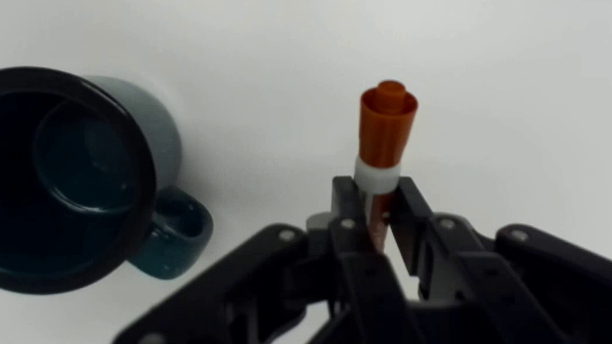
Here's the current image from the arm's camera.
If you measured from the camera, how much farther would point x=110, y=86 be than the barrel seen at x=380, y=209? Give it in centimeters. Answer: About 6.7 cm.
Estimate depth: point x=577, y=121. Give it in centimeters. Answer: About 29.4 cm.
Which one is more distant from the lens: point x=568, y=99 or the white collar seen at x=378, y=176? Answer: Point x=568, y=99.
